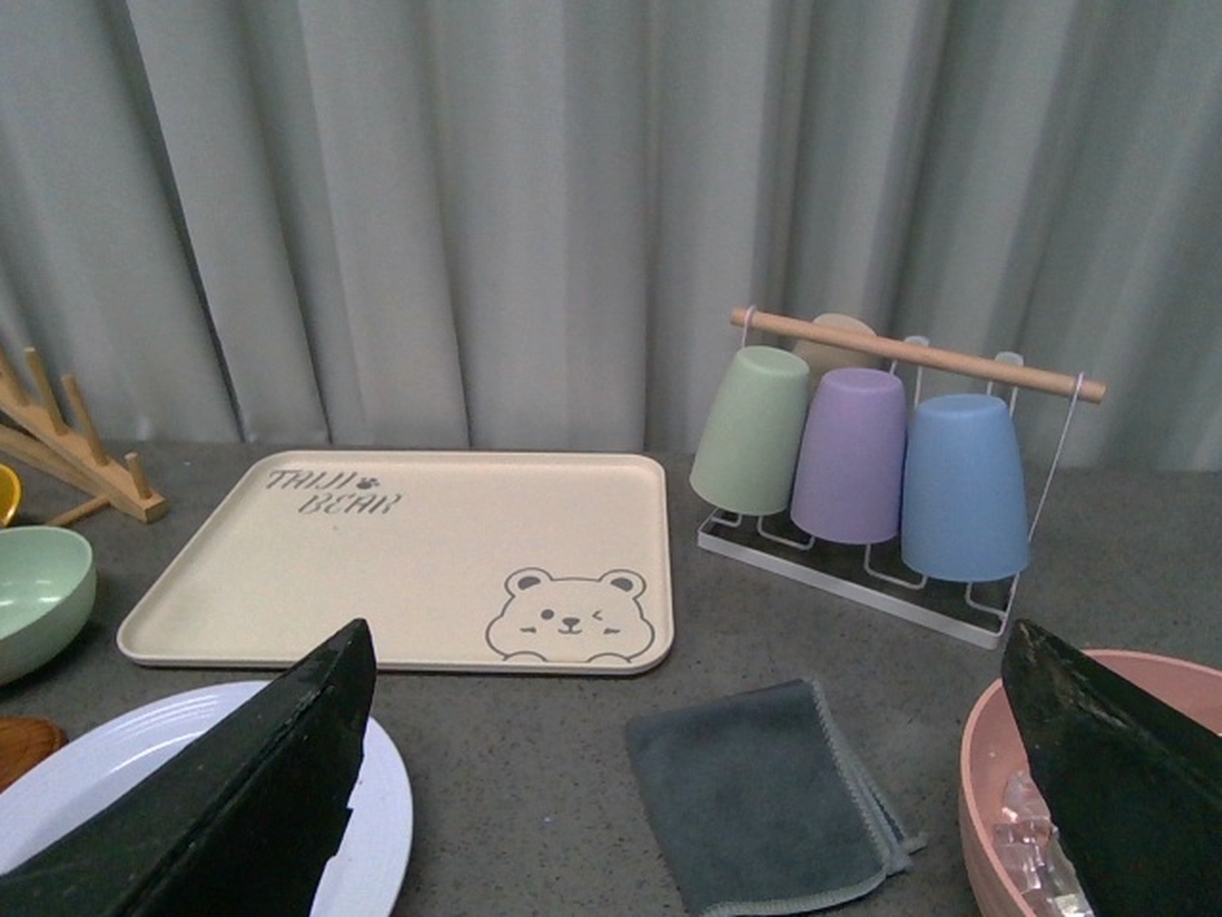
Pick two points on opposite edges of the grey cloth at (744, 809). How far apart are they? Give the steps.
True size ≈ 12.1 cm
Opposite edges: (656, 837), (866, 772)
Apparent size = √((866 − 656)² + (837 − 772)²) = 220 px
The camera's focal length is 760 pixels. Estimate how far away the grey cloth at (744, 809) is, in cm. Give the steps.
Distance = focal length × true size / apparent size = 760 × 12.1 / 220 = 41.8 cm
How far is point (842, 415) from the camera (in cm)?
49.9
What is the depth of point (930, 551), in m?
0.49
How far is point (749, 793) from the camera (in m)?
0.41
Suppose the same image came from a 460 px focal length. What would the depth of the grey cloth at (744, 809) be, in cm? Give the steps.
Distance = focal length × true size / apparent size = 460 × 12.1 / 220 = 25.3 cm
